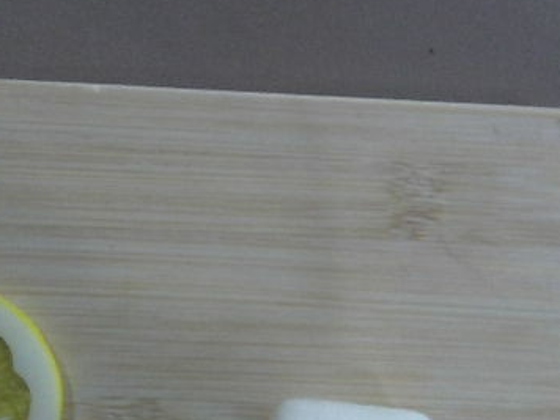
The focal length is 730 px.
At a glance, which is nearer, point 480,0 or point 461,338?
point 461,338

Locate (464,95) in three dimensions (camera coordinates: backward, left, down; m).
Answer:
(-0.195, -0.049, -0.030)

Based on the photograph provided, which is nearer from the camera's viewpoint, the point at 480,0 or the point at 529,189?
the point at 529,189

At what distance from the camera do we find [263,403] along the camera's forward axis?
0.549 feet

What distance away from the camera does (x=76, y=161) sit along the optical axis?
175 mm

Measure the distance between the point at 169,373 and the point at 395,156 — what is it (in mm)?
75

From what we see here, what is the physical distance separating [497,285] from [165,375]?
0.081 m

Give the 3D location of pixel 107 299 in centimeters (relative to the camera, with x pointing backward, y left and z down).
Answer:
(-17.0, 4.0, 2.1)

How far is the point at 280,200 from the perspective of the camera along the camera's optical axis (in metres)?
0.176

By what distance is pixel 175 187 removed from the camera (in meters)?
0.175

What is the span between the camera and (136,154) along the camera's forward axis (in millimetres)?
176

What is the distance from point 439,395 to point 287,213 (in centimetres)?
5.6

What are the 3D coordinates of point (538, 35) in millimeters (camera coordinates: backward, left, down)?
(-199, -70, -47)

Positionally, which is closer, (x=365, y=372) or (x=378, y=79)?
(x=365, y=372)

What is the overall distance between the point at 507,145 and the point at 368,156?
0.034m

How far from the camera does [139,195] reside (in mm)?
175

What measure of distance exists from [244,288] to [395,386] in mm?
42

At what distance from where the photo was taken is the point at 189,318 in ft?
0.558

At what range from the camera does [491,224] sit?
6.96 inches

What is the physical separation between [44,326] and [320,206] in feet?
0.229

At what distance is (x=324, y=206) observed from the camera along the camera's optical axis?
17.6 cm
